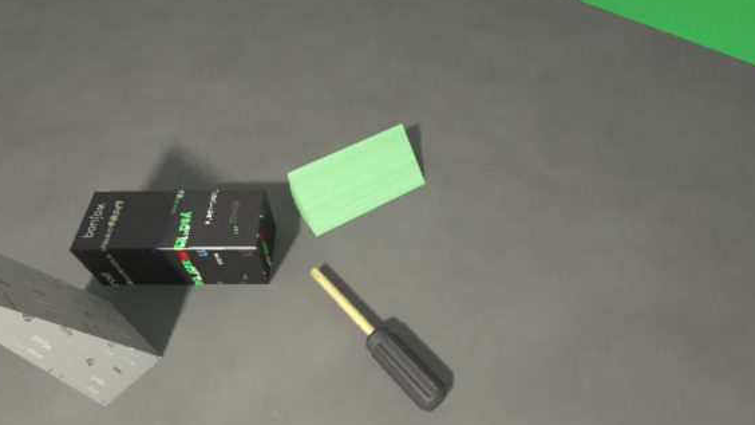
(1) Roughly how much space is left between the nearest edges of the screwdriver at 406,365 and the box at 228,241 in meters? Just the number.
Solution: 0.033
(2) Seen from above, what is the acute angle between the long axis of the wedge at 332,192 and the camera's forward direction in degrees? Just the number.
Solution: 57
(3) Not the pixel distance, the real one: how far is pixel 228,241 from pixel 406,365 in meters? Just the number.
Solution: 0.146
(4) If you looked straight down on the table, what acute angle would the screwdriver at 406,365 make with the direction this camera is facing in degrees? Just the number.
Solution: 42
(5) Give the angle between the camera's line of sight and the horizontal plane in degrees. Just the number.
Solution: 50
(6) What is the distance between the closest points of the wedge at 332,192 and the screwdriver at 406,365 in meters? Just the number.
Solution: 0.040
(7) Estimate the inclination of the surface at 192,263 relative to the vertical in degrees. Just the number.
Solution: 0
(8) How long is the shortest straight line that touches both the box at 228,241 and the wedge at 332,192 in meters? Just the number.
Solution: 0.024
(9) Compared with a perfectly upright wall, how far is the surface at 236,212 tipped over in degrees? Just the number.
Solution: 90
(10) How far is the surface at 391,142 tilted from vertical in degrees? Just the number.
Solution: 47
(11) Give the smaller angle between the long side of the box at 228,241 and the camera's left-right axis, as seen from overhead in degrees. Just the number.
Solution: 1
